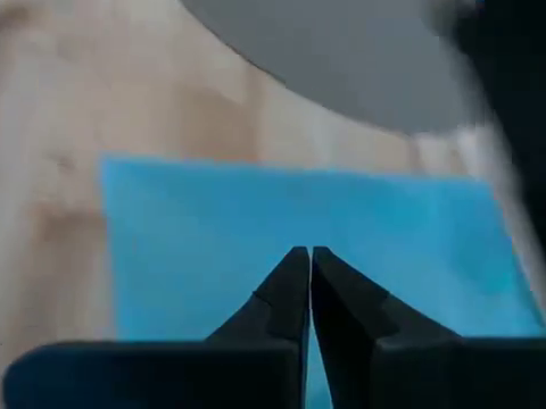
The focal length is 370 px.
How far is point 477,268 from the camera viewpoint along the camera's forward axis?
22.8 cm

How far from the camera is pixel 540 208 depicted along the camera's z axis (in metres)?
0.074

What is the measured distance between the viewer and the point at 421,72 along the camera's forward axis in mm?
317

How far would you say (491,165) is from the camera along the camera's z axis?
0.958 ft

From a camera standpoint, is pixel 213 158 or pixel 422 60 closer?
pixel 213 158

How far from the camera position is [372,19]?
32.6cm

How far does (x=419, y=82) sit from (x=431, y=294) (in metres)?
0.187

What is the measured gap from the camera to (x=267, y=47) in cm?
24.7

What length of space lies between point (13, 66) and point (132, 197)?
3.29 inches

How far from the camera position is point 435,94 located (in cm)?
30.8

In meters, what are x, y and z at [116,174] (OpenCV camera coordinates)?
(-0.070, -0.013, 0.164)

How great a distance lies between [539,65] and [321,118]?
0.536ft

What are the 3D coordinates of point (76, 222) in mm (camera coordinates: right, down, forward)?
(-79, 7, 148)

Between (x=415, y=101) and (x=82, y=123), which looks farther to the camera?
(x=415, y=101)

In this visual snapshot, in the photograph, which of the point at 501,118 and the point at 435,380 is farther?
the point at 501,118

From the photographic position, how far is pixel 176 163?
17.9 centimetres

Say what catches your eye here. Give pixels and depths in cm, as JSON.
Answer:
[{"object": "napkin", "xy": [251, 250], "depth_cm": 17.3}]

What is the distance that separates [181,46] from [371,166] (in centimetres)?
13.7
